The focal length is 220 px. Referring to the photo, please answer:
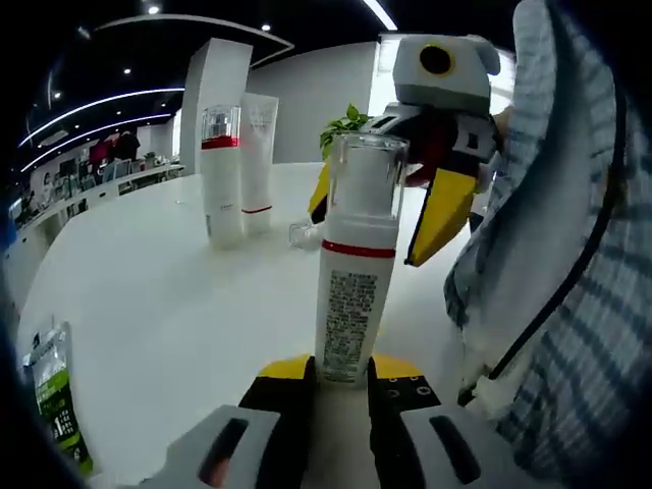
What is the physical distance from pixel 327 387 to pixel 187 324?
110 millimetres

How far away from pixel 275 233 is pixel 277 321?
16.0 cm

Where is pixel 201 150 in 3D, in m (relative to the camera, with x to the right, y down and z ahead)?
(-0.144, -0.115, 0.177)

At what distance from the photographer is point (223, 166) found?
186 millimetres

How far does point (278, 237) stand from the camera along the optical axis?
27.0 centimetres

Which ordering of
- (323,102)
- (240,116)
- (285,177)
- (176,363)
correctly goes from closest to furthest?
1. (176,363)
2. (240,116)
3. (285,177)
4. (323,102)

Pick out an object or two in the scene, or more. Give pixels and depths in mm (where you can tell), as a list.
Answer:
- green sachet (51, 397)
- small clear bottle (304, 234)
- white pump bottle (351, 295): 80 mm
- tall white box (209, 92)
- white tube (257, 158): 227 mm
- white table (153, 285): 154 mm

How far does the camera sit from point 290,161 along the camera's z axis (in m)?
2.646

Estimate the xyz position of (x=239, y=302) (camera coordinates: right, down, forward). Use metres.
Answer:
(-0.077, 0.036, 0.159)

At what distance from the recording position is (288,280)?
0.630ft

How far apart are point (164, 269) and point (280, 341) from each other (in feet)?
0.532

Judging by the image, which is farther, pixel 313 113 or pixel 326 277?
pixel 313 113

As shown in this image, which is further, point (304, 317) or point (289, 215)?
point (289, 215)

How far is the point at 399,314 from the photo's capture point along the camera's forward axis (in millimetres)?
166

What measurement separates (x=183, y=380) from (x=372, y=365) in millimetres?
111

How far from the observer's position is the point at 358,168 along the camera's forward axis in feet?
0.214

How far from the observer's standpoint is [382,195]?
6.7 centimetres

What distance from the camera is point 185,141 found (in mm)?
1894
